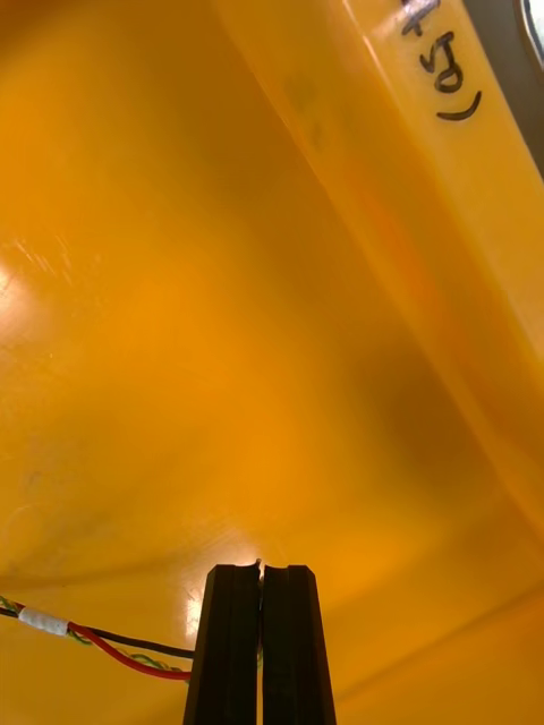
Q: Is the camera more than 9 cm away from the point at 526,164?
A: no
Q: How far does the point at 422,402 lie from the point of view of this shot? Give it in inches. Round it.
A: Depth: 6 in.
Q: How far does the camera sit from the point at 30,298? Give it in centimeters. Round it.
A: Looks like 14 cm.
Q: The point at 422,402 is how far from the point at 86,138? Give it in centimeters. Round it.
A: About 14 cm apart.
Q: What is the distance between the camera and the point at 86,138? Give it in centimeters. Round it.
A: It's about 13 cm away.
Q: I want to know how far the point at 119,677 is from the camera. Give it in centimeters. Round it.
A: Somewhere near 18 cm.
